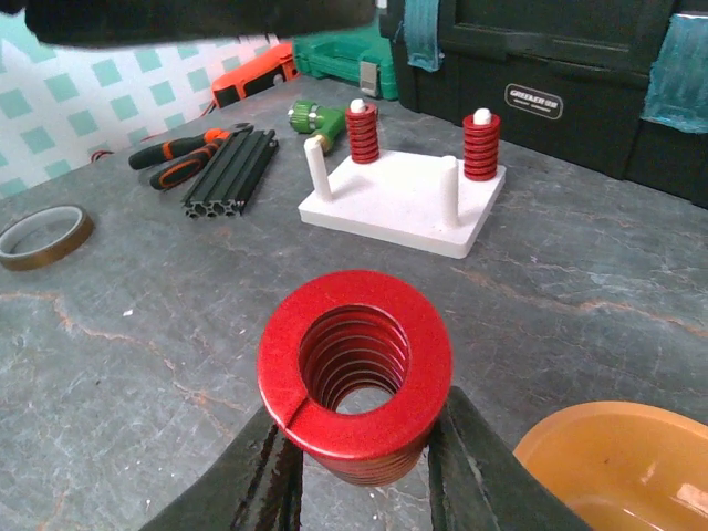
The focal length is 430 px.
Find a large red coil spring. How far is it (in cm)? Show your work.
Pixel: (480, 137)
Edge pixels: (465, 148), (498, 148)
Size in the image = 498 - 465 = 33 px
Real size ≈ 2.7 cm
Distance = focal length · real size / size in the image = 430 · 2.7 / 33 = 35.2 cm
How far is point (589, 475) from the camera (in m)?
0.19
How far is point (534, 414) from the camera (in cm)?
23.5
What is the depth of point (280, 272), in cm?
35.3
